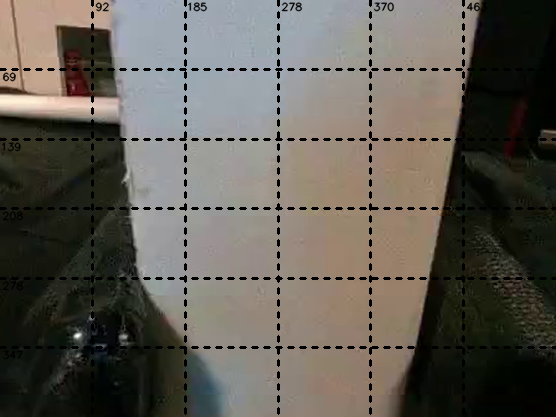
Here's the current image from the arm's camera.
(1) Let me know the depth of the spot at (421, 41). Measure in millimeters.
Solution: Roughly 66 millimeters.
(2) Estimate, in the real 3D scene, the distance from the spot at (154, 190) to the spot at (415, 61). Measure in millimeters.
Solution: Roughly 41 millimeters.
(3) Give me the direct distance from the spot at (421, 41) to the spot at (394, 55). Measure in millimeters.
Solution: Roughly 4 millimeters.
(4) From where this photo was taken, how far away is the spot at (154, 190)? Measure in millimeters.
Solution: Roughly 71 millimeters.
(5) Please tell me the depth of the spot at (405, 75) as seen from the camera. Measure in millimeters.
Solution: Roughly 67 millimeters.
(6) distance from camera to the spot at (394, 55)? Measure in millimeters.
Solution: Roughly 66 millimeters.
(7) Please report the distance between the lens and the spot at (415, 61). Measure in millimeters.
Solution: Roughly 66 millimeters.
